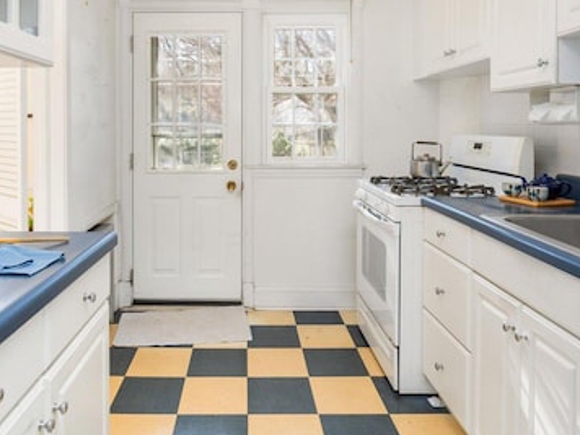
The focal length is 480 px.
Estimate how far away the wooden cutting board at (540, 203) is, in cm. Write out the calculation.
Edges: (497, 198), (575, 203)
Actual size ~ 32.0 cm
Size in the image = sqrt((575 - 497)**2 + (203 - 198)**2) = 78 px
Depth = focal length * actual size / size in the image = 480 * 32.0 / 78 = 196.9 cm
